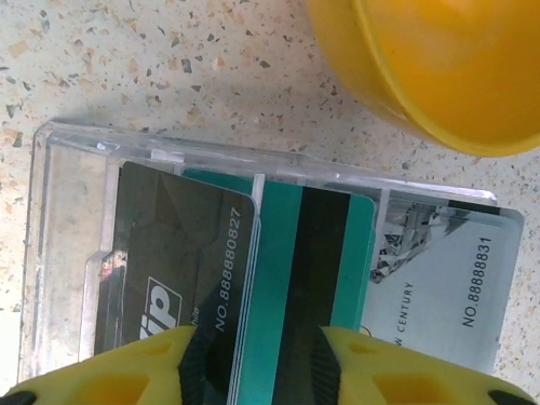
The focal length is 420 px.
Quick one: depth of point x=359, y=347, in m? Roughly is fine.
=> 0.08 m
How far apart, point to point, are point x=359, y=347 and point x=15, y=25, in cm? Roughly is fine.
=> 12 cm
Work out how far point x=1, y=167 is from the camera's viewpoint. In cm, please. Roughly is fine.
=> 12 cm
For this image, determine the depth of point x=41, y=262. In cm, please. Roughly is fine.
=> 13 cm
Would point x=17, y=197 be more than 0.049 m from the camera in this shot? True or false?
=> True
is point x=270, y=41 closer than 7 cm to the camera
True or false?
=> False
